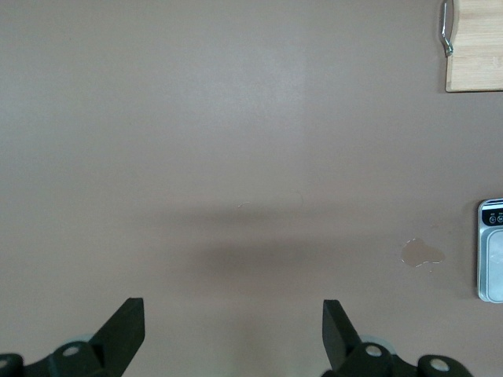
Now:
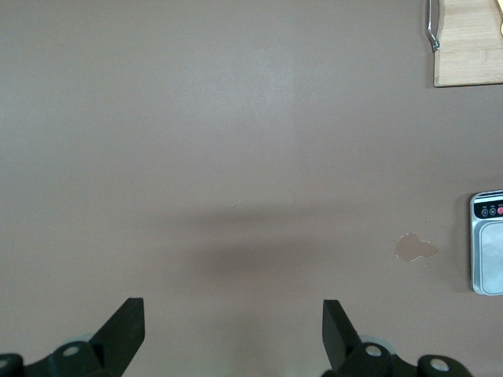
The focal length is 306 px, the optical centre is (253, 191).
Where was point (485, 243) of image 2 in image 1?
[492, 250]
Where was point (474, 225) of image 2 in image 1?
[481, 232]
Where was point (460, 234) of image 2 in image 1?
[466, 240]
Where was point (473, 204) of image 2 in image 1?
[481, 211]
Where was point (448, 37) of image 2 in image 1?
[462, 42]
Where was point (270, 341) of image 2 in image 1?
[273, 343]
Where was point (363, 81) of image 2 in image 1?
[375, 84]
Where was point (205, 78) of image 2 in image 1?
[215, 77]
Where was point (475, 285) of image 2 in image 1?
[480, 292]
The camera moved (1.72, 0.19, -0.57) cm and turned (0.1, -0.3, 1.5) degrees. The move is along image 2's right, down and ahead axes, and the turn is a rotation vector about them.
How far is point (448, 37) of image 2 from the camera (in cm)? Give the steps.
In image 1: (462, 42)
Lens distortion: small
Corrected for the turn = (462, 42) rotated by (-0.1, 0.3, -1.5) degrees = (460, 37)
Disparity in x = 460 - 448 = 12 px
Pixels from centre = 460 - 253 = 207 px
Depth = (focal length · move right - pixels from centre · move ahead) / disparity = (306 · 1.72 - 207 · (-0.57)) / 12 = (526.32 - (-117.99)) / 12 = 644.31 / 12 = 53.7 cm
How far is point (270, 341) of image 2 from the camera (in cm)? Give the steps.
In image 1: (273, 343)
Lens distortion: small
Corrected for the turn = (273, 343) rotated by (-0.1, 0.3, -1.5) degrees = (279, 343)
Disparity in x = 279 - 270 = 9 px, too small to triangulate
Estimated depth ≈ 63.3 cm
